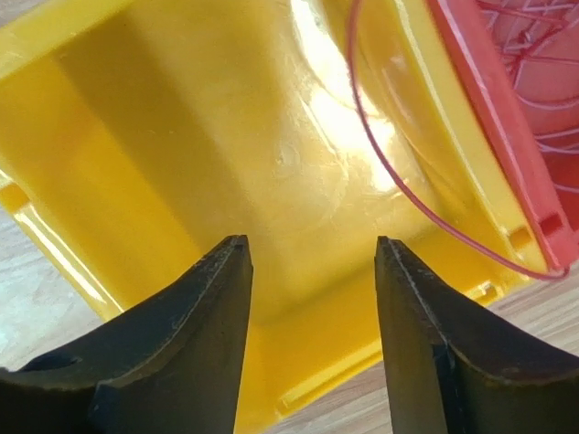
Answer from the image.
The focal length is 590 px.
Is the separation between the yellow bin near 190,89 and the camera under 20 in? Yep.
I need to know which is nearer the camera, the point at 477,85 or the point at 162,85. The point at 477,85.
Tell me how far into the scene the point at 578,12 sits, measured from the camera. 8.8 in.
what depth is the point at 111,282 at 6.6 in.
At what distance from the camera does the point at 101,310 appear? 6.7 in.
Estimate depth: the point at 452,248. 9.5 in.
